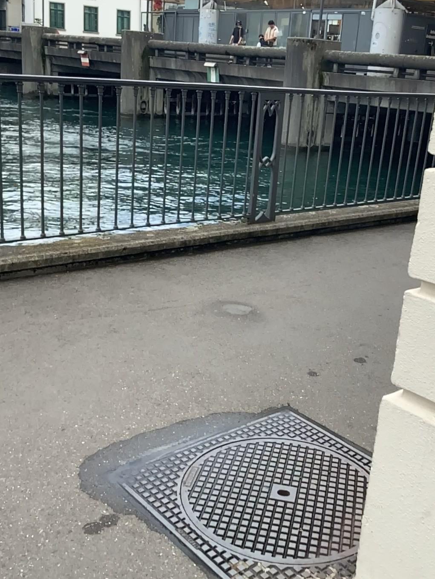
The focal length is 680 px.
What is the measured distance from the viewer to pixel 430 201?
1.46 m

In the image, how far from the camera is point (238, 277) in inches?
168

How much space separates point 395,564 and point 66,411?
4.54 feet

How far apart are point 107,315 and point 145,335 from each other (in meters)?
0.30

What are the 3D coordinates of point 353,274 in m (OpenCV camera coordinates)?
(0.91, -0.10, 4.51)

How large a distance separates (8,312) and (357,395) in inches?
70.2

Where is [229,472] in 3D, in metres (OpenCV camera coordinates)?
(0.04, 0.61, 2.29)

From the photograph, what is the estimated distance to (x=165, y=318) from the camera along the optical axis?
11.6ft

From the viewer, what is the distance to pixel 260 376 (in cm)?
301

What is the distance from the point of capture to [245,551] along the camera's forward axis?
1.91 m

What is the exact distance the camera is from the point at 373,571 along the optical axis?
5.70 ft

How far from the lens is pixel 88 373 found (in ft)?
9.56

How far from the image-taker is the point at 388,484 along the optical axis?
166cm

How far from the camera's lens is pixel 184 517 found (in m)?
2.06

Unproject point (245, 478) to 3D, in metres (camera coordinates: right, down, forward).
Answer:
(0.09, 0.62, 2.26)
